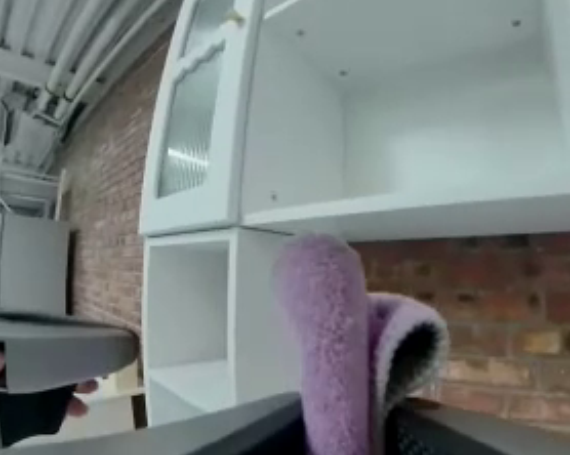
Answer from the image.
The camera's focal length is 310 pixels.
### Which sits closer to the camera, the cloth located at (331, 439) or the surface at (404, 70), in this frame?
cloth located at (331, 439)

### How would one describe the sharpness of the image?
Somewhat soft and slightly blurry

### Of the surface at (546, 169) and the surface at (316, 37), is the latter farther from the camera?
yes

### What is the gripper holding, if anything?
A fuzzy purple cloth

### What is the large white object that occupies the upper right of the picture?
It is a white cabinet with open shelving.

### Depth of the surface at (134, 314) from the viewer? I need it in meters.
1.366

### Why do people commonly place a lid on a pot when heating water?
A lid retains heat, so the water boils sooner.

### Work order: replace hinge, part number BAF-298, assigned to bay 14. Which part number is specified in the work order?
The specified part number is BAF-298.

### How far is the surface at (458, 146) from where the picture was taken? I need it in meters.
0.446

